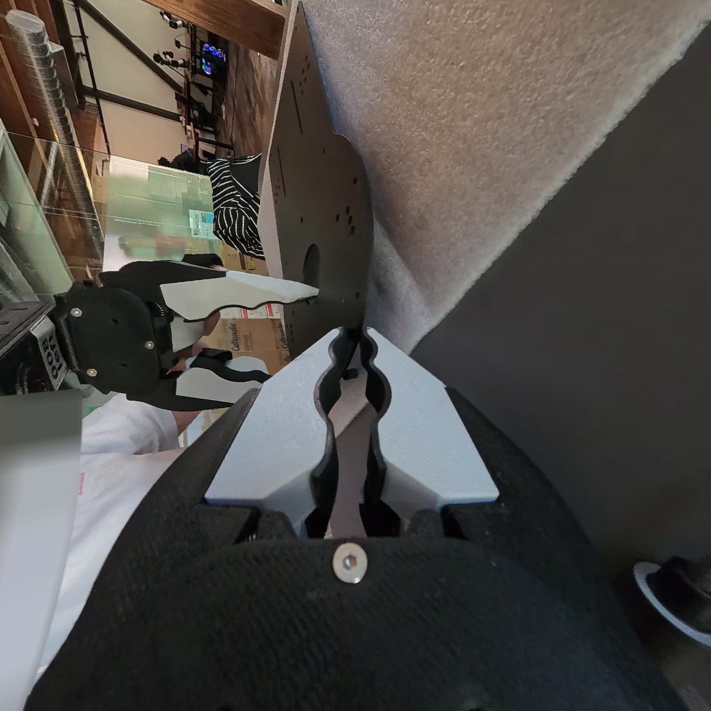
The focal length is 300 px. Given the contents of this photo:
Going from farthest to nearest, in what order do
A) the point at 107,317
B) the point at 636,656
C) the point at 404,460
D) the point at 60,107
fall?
1. the point at 60,107
2. the point at 107,317
3. the point at 404,460
4. the point at 636,656

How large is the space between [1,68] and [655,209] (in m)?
6.484

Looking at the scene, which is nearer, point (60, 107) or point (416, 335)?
point (416, 335)

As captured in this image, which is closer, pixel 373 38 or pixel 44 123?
pixel 373 38

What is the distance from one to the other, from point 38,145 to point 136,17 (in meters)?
3.186

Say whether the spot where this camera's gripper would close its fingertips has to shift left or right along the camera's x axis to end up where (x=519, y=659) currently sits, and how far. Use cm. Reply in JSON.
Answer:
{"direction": "right", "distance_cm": 2.4}

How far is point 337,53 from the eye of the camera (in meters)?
0.186

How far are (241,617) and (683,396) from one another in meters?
0.098

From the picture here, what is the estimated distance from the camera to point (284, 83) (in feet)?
0.853

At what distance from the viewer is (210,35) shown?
16.271 ft

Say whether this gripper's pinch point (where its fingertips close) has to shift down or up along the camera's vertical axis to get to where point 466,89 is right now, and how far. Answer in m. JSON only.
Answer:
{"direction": "up", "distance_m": 0.083}

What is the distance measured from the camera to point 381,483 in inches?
2.81

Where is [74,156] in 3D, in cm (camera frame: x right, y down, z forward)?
(-386.3, -273.9, 409.7)

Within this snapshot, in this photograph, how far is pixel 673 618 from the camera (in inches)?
2.37

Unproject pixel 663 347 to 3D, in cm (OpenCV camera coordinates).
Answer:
(7.1, -0.2, 6.9)

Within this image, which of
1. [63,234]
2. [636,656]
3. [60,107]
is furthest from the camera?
[60,107]

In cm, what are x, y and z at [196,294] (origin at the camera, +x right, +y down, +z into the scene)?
(-10.1, -3.9, 19.0)

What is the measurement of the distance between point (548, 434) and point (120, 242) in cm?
348.8

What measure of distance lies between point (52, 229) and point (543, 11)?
5347 mm

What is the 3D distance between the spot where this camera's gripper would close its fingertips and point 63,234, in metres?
5.339

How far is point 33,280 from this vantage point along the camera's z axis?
11.029ft

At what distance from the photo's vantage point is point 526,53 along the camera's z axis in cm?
9.0

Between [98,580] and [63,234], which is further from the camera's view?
[63,234]

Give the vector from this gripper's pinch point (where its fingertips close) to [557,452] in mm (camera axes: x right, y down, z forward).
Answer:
(62, 43, -63)

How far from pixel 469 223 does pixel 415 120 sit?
0.060m

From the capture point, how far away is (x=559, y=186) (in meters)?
0.085

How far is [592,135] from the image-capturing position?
3.06 inches
